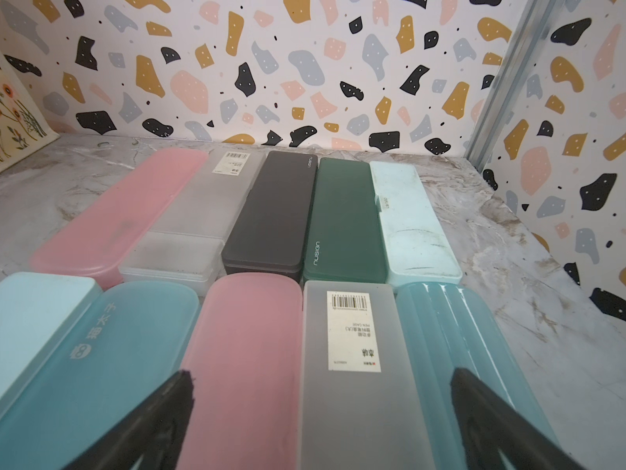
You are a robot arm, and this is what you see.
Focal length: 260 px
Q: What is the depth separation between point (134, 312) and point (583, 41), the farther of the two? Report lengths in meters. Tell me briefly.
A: The gap is 0.12 m.
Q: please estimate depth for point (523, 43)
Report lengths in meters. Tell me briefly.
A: It's 0.38 m away.
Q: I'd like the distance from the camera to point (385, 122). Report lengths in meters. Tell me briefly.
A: About 0.46 m from the camera.
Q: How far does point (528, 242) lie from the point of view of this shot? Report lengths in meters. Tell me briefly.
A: Looks like 0.30 m.
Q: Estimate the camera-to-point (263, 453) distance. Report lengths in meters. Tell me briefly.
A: Point (263, 453) sits about 0.14 m away.
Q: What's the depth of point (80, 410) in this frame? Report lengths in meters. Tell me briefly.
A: It's 0.15 m away.
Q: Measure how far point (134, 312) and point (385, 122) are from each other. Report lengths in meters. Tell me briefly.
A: Estimated: 0.44 m.
